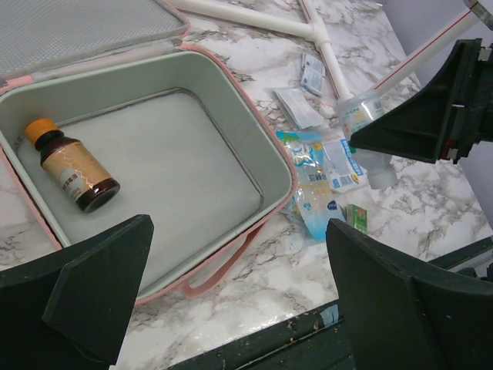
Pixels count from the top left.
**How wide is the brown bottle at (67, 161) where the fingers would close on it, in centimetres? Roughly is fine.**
4cm

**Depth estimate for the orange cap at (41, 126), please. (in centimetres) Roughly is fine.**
29cm

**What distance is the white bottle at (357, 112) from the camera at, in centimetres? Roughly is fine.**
30cm

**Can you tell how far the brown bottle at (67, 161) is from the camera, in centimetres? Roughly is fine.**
29cm

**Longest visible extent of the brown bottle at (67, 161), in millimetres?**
103mm

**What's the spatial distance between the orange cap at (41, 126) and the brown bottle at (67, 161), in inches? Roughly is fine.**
2in

